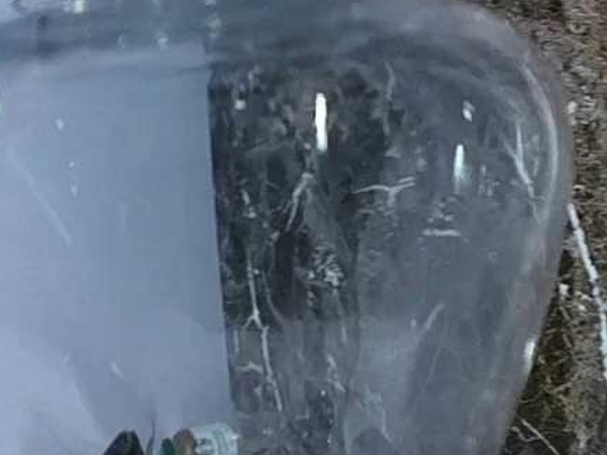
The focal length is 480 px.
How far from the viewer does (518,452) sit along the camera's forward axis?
33.1 centimetres

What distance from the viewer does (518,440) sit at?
0.331m

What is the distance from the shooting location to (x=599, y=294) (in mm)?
287

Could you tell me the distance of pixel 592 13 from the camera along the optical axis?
271mm

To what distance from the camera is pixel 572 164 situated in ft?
0.980

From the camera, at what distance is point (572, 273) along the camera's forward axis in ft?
0.992
